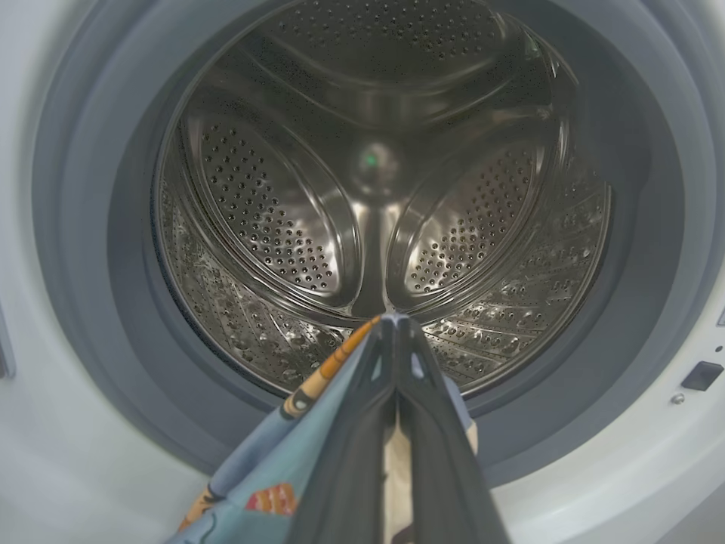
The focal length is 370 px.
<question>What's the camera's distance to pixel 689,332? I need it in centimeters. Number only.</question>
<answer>21.0</answer>
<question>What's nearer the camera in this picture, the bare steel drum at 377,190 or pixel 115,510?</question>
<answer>pixel 115,510</answer>
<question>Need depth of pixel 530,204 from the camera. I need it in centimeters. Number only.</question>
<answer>53.0</answer>
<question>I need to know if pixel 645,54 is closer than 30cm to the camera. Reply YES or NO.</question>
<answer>YES</answer>
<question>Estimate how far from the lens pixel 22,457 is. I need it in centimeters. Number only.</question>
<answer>21.7</answer>
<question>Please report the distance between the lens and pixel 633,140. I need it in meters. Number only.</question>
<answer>0.175</answer>
